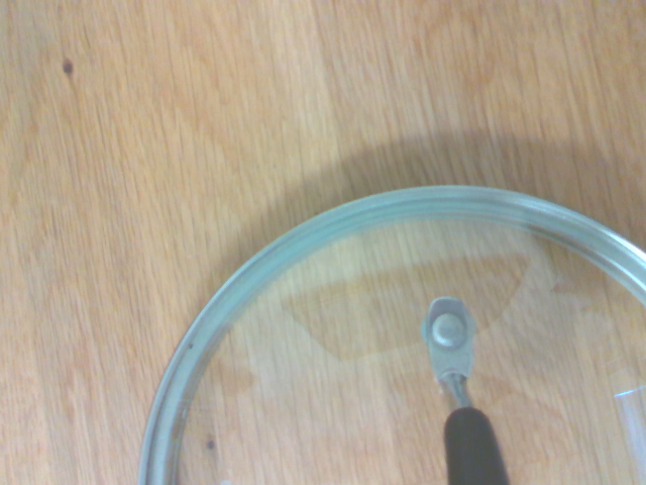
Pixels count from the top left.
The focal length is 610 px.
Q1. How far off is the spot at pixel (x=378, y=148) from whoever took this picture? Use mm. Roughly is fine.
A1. ~209 mm.

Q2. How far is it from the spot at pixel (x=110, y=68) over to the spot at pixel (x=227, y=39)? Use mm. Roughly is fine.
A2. ~42 mm.

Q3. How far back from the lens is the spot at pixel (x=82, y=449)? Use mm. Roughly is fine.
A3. ~213 mm.

